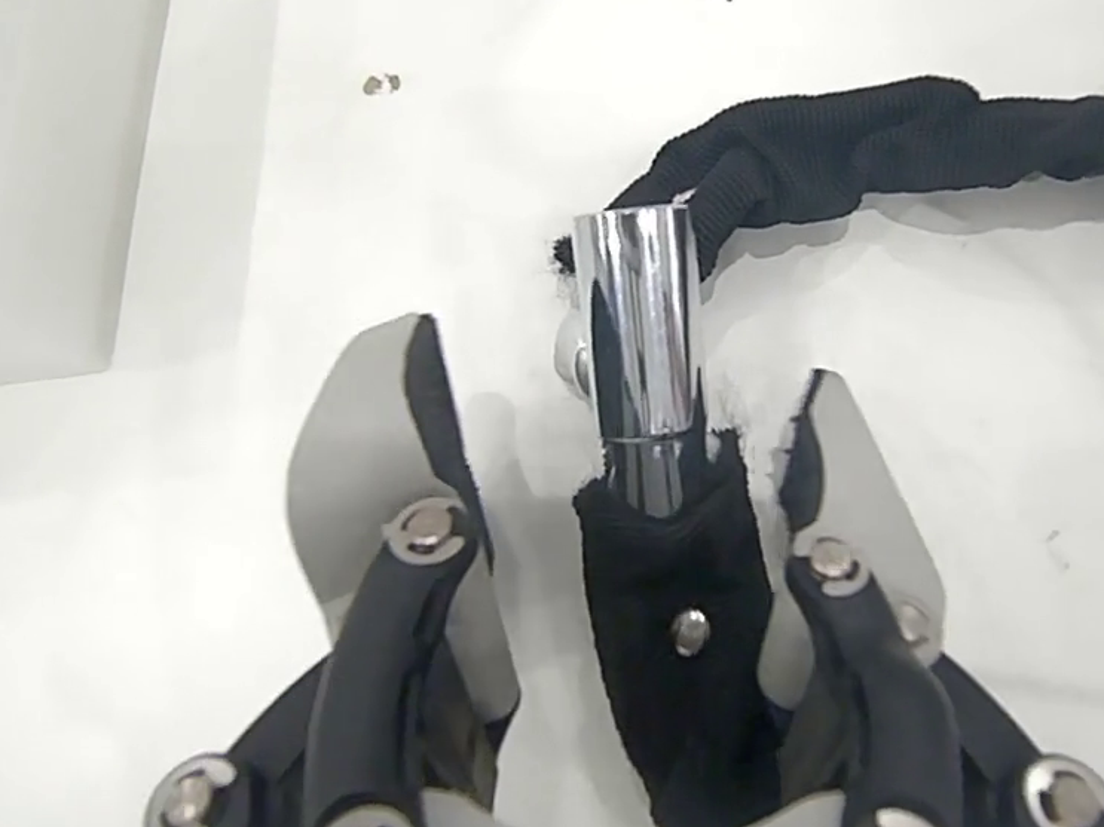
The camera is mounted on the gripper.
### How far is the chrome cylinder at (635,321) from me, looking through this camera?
11.2 centimetres.

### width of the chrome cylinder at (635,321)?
1.6 centimetres.

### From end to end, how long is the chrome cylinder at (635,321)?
4.8 centimetres.

